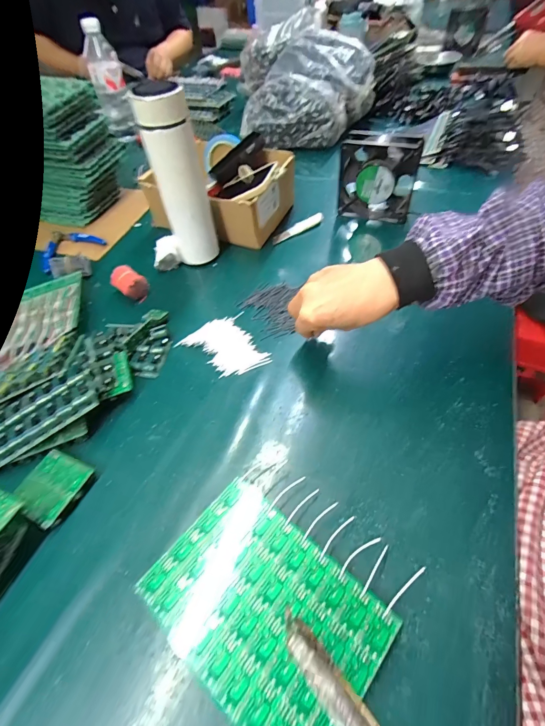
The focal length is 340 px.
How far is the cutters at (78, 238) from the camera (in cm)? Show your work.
Edge pixels: (43, 271), (104, 239)
Real size ≈ 12.0 cm
Size in the image = √((104 - 43)² + (271 - 239)²) = 69 px
Distance from the camera = focal length · real size / size in the image = 340 · 12.0 / 69 = 59.1 cm
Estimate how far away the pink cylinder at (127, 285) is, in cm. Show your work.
Edge pixels: (112, 270), (147, 295)
Real size ≈ 6.5 cm
Size in the image = √((147 - 112)² + (295 - 270)²) = 43 px
Distance from the camera = focal length · real size / size in the image = 340 · 6.5 / 43 = 51.4 cm
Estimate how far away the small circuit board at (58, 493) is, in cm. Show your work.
Edge pixels: (77, 459), (26, 516)
Real size ≈ 7.5 cm
Size in the image = √((77 - 26)² + (516 - 459)²) = 76 px
Distance from the camera = focal length · real size / size in the image = 340 · 7.5 / 76 = 33.6 cm
